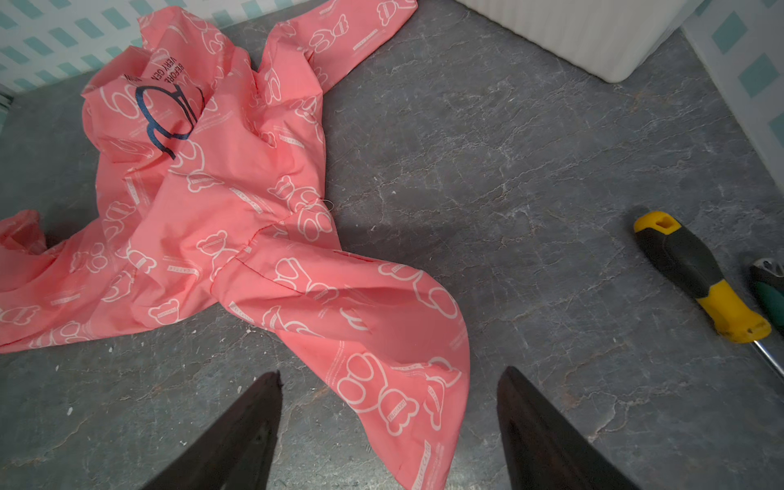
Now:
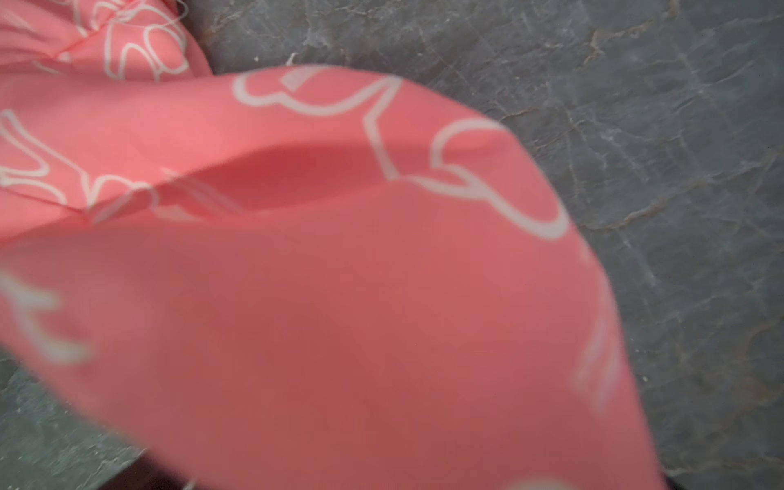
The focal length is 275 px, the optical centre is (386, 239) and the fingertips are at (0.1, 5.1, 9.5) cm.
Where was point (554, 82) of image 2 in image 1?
[486, 255]
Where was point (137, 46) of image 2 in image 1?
[312, 220]
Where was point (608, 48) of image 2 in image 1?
[507, 244]
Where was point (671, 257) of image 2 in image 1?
[534, 336]
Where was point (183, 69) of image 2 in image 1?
[330, 231]
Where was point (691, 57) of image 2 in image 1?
[539, 253]
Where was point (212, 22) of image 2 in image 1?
[337, 206]
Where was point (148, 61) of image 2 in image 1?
[315, 226]
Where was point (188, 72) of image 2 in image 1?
[331, 232]
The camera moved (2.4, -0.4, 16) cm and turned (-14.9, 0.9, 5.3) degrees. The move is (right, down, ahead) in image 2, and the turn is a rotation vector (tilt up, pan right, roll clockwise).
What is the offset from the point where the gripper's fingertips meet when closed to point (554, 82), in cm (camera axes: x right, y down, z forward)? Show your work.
In image 1: (486, 255)
Lens distortion: small, but non-square pixels can throw off triangulation
Depth ~ 11.9 cm
Right of the camera ~ 7.3 cm
Down from the camera ~ -6.4 cm
From the fingertips = (right, down, depth) - fingertips = (7.3, -6.4, 11.9) - (0.1, 5.1, 9.5) = (7.2, -11.5, 2.4) cm
Would closing now pinch that exact spot? no
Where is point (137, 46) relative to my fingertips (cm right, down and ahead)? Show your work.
In image 1: (312, 220)
Lens distortion: small
Without the rotation = (312, 220) rotated by (14.9, -0.9, -5.3) degrees = (298, 153)
Disparity in x = 298 - 137 = 161 px
Pixels from centre = 298 - 386 = -88 px
Depth = (focal length * move right - pixels from centre * move ahead) / disparity = (275 * 2.4 - (-88) * 16) / 161 = (660 - (-1408)) / 161 = 2068 / 161 = 12.8 cm
Right of the camera ~ -11.6 cm
Down from the camera ~ -8.4 cm
From the fingertips = (right, down, depth) - fingertips = (-11.6, -8.4, 12.8) - (0.1, 5.1, 9.5) = (-11.7, -13.5, 3.3) cm
Would closing now pinch that exact spot? no
